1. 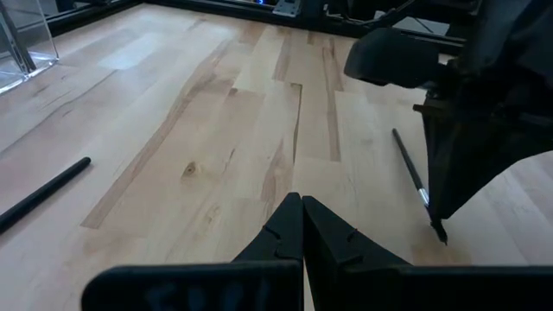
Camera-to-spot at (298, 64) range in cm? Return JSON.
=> {"answer_cm": 43.7}
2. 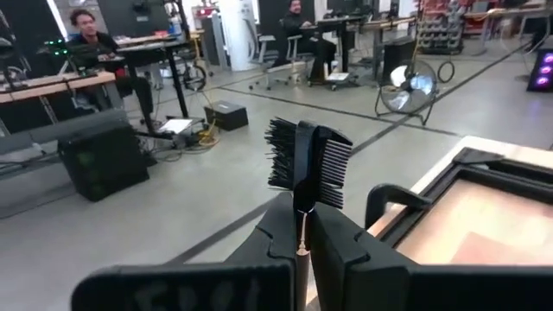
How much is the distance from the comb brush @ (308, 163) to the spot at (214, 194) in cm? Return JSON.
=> {"answer_cm": 199.8}
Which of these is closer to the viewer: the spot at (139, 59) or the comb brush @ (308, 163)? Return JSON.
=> {"answer": "comb brush @ (308, 163)"}
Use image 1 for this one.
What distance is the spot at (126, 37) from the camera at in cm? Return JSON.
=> {"answer_cm": 43.1}
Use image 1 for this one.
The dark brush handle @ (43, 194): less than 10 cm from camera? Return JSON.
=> {"answer": false}
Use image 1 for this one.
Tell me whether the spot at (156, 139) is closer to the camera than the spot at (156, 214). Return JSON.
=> {"answer": false}
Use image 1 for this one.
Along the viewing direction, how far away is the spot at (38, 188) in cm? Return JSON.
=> {"answer_cm": 18.7}
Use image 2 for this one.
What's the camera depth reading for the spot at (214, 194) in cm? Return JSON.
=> {"answer_cm": 201.3}
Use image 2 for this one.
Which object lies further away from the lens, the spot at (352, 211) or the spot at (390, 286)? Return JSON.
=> {"answer": "spot at (352, 211)"}
